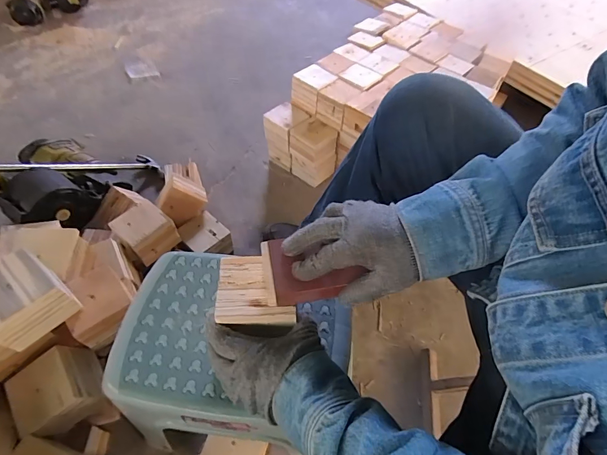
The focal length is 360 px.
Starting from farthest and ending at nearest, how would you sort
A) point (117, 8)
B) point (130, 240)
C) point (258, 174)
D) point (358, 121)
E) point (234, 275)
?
point (117, 8) → point (258, 174) → point (358, 121) → point (130, 240) → point (234, 275)

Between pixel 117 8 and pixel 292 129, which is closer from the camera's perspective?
pixel 292 129

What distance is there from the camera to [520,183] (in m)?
0.353

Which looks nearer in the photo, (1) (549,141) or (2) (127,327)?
(1) (549,141)

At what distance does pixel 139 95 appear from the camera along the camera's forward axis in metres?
1.354

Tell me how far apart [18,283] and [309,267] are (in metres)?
0.426

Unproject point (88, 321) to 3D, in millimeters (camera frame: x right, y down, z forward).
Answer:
(-328, 145, 584)

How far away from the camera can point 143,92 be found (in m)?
1.366

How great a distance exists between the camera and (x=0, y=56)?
1450mm

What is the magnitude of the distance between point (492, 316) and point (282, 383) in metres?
0.221

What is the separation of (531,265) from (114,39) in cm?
181.2

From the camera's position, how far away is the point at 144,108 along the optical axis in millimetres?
1301

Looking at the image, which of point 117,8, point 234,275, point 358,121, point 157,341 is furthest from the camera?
point 117,8

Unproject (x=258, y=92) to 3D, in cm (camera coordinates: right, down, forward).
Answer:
(-16.8, -51.4, 140.2)

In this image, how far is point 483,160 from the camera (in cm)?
39.3

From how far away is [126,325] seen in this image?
20.10 inches

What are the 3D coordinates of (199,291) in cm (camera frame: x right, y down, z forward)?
(-14.8, 9.2, 53.6)

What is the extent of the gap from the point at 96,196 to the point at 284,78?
87.1 centimetres

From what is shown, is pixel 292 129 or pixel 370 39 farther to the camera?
pixel 370 39

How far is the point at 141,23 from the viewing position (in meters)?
1.641

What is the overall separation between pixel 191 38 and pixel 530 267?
1.893m

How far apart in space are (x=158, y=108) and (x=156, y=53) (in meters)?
0.369

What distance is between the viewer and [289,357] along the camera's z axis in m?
0.391
